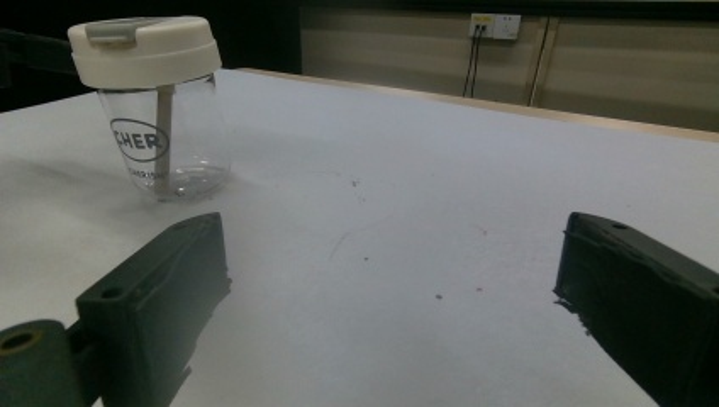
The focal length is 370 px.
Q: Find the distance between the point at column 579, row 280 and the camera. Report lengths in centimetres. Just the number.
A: 8.4
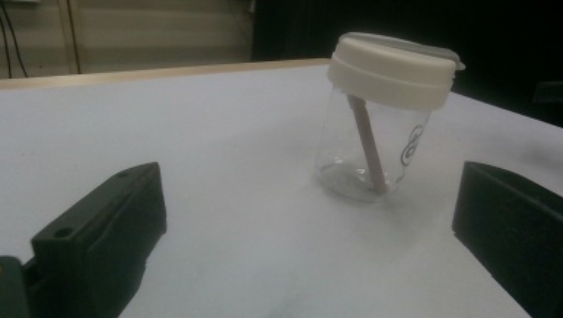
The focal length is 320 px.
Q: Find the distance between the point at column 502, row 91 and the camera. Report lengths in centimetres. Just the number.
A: 78.2
